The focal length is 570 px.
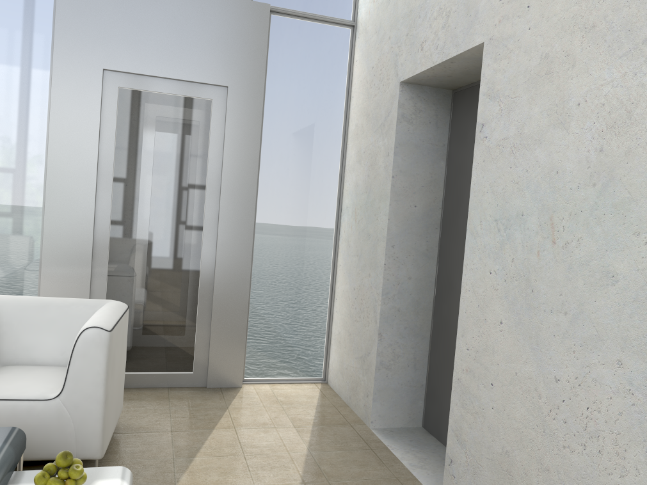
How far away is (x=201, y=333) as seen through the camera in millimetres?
3972

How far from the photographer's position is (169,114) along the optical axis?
3816 millimetres

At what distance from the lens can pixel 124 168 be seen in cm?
376

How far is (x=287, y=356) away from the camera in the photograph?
4.26m

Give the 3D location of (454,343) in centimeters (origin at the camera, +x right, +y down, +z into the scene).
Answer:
(75, 58, 326)

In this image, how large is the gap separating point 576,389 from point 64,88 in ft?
11.0

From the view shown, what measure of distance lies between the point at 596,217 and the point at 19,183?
3.40 metres

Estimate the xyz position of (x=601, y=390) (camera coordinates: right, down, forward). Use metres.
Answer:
(0.85, 0.45, 1.74)

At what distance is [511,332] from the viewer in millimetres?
2193

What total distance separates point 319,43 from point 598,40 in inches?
103

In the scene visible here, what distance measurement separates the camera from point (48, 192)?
11.8ft

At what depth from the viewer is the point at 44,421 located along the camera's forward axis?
2.52 meters

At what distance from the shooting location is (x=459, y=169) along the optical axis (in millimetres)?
3322

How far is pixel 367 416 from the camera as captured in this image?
3.53m

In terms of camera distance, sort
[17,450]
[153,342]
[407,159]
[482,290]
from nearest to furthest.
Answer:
[17,450] < [482,290] < [407,159] < [153,342]

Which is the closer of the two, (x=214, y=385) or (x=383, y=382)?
(x=383, y=382)

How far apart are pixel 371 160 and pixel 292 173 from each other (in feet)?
2.29

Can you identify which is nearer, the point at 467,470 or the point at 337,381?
the point at 467,470

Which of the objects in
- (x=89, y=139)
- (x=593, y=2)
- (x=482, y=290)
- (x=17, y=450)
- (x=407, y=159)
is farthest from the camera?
(x=89, y=139)

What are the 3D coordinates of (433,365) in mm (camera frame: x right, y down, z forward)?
(675, 751, 3479)

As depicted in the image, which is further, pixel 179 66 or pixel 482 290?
pixel 179 66

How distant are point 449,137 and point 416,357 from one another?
1.37 meters

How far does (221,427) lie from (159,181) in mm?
1659
